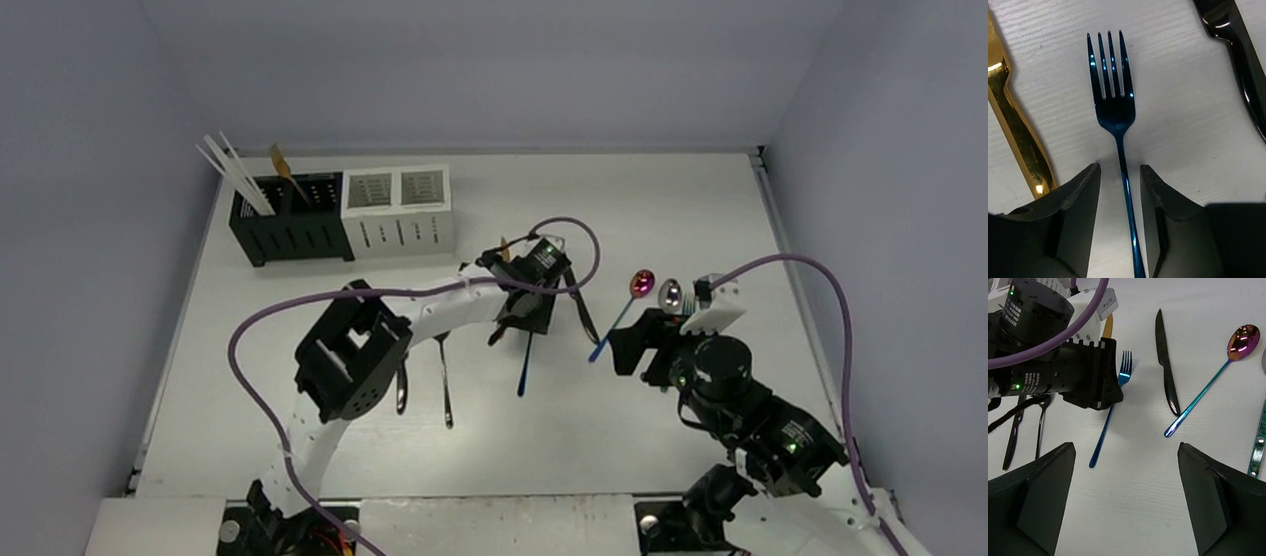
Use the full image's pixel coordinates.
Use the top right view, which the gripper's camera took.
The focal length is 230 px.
**From this vantage point, how far off is the spot at (1063, 39)? I need it in cm.**
~12 cm.

**Where along the depth axis is the table at (1188, 127), counting from the camera? I need it in cm.**
~14 cm.

**depth from camera for the blue fork at (1114, 110)
I need it in cm.**
~13 cm.

